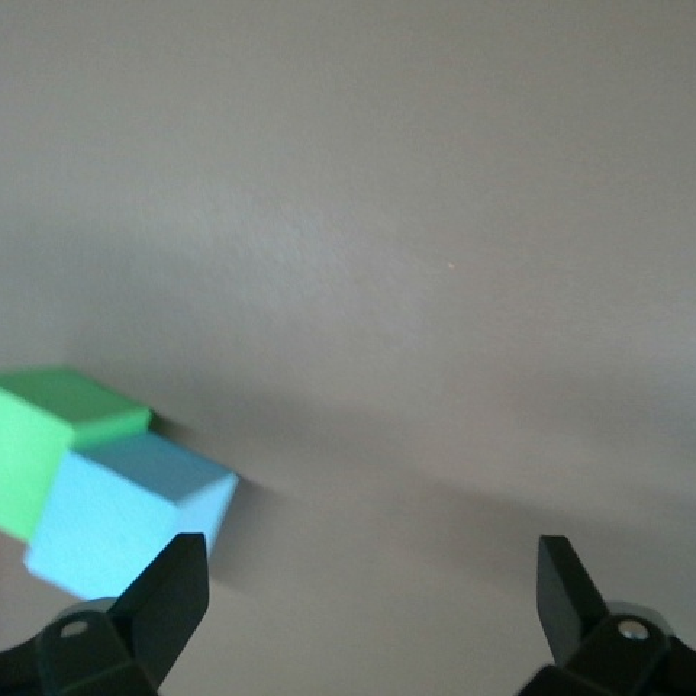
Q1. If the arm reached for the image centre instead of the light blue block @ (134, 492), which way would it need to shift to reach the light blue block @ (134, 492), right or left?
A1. left

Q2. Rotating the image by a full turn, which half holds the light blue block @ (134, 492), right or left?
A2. left

